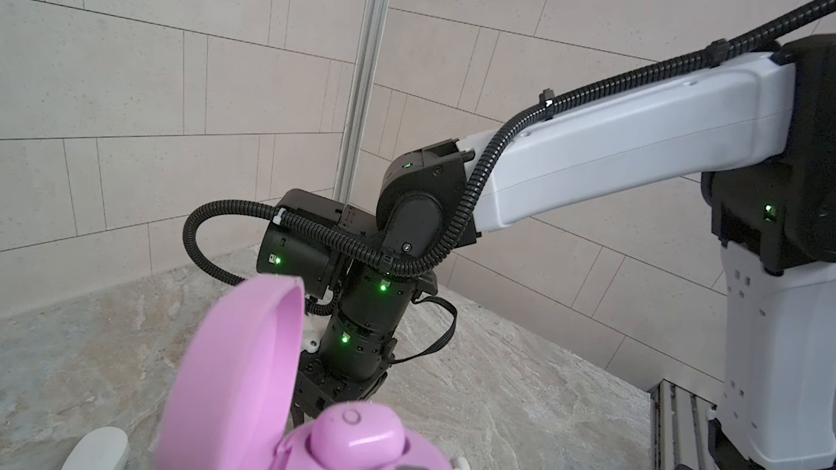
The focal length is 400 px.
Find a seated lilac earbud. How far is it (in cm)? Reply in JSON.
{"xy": [358, 429], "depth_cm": 8.5}
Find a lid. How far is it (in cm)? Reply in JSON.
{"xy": [233, 390], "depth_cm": 6.6}
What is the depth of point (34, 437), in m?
0.350
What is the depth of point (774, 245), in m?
0.267
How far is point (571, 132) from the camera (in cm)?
24.7
